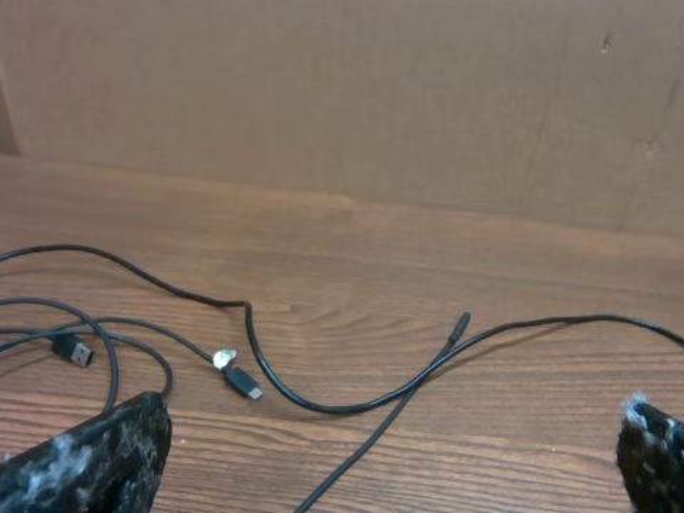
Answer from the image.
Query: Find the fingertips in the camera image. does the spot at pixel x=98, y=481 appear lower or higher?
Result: lower
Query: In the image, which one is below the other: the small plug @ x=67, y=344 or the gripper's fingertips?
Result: the gripper's fingertips
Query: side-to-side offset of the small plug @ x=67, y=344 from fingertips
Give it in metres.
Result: 0.227m left
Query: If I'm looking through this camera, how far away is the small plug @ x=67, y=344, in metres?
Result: about 0.314m
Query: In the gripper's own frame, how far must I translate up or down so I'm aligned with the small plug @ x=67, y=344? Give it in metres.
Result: 0.119m down
